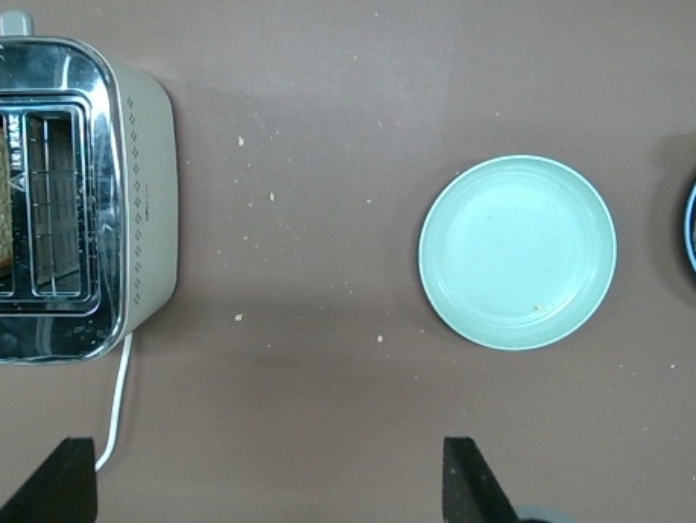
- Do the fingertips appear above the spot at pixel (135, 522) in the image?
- Yes.
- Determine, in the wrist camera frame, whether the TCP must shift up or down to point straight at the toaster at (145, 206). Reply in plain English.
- I'd say up.
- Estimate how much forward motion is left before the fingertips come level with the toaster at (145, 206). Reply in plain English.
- Looks like 0.328 m.
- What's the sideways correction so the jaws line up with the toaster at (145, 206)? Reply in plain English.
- That's 0.125 m to the left.
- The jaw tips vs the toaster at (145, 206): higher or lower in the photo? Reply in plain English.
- In the photo, the jaw tips appear lower than the toaster at (145, 206).
